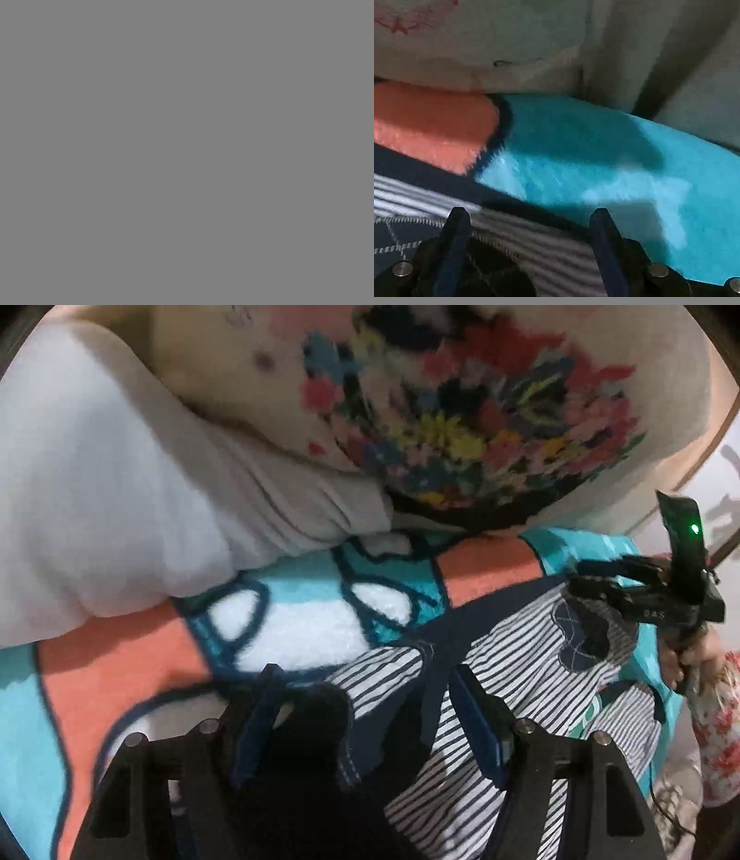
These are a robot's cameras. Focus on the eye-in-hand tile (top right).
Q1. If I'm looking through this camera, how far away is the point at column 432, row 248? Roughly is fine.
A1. I'd estimate 8 centimetres.

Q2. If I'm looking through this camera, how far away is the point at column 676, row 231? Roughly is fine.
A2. I'd estimate 14 centimetres.

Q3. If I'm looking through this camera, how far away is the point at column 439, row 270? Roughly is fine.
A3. I'd estimate 7 centimetres.

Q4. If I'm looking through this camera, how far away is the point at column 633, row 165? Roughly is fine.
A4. I'd estimate 15 centimetres.

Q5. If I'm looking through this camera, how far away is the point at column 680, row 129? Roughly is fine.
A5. I'd estimate 16 centimetres.

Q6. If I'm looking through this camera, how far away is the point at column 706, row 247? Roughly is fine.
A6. I'd estimate 13 centimetres.

